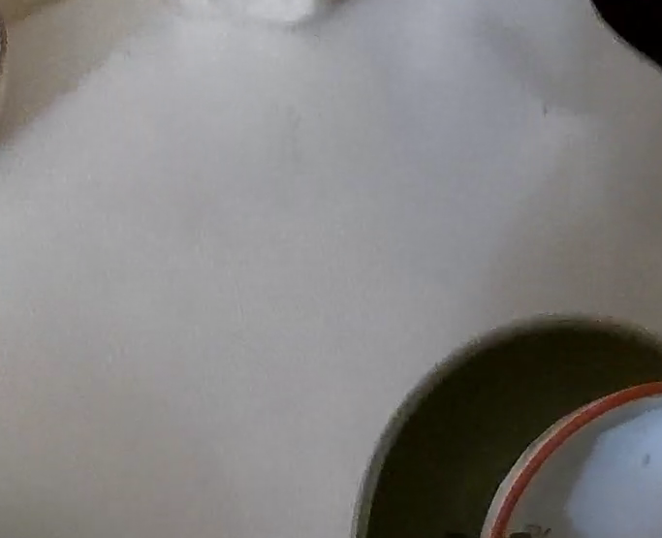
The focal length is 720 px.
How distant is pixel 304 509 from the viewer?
0.682 feet

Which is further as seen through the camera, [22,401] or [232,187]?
[232,187]

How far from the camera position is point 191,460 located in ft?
0.685

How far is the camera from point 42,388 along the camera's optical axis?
8.28 inches

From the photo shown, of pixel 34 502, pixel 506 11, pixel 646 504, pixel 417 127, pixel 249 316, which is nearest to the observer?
pixel 646 504

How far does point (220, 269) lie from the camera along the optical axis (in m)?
0.233

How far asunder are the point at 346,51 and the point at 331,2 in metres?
0.021

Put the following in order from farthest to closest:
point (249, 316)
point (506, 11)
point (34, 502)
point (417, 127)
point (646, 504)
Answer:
1. point (506, 11)
2. point (417, 127)
3. point (249, 316)
4. point (34, 502)
5. point (646, 504)

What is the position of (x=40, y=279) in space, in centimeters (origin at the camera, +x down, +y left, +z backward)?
(0.1, 9.5, -22.3)

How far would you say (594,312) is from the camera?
0.246m

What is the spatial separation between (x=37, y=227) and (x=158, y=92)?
0.212 feet

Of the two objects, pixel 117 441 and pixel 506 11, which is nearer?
pixel 117 441

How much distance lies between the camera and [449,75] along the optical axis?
27.5cm

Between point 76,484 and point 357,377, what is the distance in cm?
9.4

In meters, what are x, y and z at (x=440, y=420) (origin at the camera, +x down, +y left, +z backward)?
(0.035, -0.025, -0.164)

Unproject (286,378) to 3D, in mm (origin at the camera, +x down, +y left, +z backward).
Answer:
(33, 14, -222)

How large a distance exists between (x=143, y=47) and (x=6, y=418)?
0.140m

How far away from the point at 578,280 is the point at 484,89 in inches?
3.33

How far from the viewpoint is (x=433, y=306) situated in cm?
23.8

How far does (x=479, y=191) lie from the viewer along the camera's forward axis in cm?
25.7

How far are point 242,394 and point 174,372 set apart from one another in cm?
2.2

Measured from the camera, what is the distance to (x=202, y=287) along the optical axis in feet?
0.754

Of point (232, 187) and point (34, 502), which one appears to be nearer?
point (34, 502)
